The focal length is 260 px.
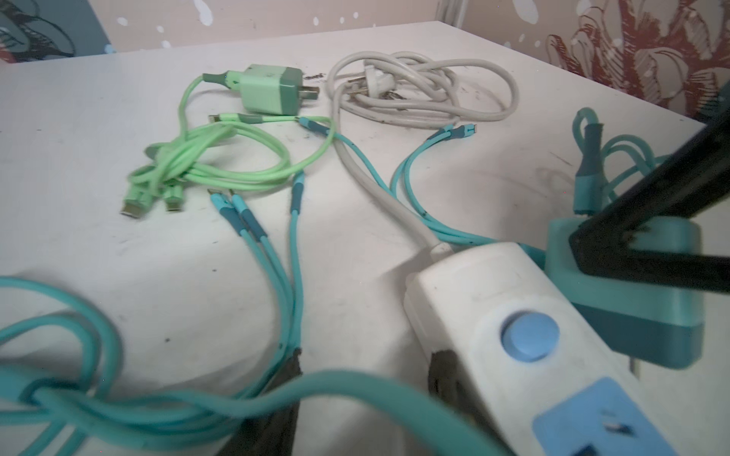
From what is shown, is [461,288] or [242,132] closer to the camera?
[461,288]

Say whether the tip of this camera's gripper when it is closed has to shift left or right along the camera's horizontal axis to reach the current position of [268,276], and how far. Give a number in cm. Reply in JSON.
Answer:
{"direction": "left", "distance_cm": 4.5}

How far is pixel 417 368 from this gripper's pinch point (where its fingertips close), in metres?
0.024

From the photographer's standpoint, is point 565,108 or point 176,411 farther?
point 565,108

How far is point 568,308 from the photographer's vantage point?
0.085 meters

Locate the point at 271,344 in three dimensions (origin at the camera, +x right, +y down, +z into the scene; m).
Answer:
(-0.037, 0.046, 0.103)

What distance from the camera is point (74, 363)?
0.307 feet

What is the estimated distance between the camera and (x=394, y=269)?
130 millimetres

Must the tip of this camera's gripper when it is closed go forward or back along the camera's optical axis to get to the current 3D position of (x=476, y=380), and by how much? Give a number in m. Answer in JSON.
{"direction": "back", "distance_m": 0.021}

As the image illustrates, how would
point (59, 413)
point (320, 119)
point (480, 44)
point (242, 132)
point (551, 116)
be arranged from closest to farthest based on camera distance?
1. point (59, 413)
2. point (242, 132)
3. point (320, 119)
4. point (551, 116)
5. point (480, 44)

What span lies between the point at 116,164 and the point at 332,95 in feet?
0.546

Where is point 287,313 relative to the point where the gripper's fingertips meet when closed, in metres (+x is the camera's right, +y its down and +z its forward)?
(-0.032, -0.014, 0.016)

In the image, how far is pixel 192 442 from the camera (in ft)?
0.267

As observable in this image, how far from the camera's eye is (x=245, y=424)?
6.5 centimetres

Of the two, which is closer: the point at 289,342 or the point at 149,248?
the point at 289,342

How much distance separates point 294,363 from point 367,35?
1.401ft

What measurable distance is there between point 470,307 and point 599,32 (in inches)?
19.89

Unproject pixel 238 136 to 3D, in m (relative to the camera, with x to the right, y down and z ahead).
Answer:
(-0.094, -0.060, 0.192)

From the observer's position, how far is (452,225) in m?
0.153

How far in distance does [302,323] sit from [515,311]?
0.081 metres

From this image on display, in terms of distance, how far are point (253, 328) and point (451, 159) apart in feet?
0.553

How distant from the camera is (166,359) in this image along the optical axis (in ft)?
0.318

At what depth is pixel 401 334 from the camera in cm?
11.0

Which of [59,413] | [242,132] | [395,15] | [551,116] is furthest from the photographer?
[395,15]

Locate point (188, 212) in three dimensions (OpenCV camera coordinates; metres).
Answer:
(-0.097, -0.005, 0.142)

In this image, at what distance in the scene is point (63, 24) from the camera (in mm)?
284

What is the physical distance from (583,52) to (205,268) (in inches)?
22.08
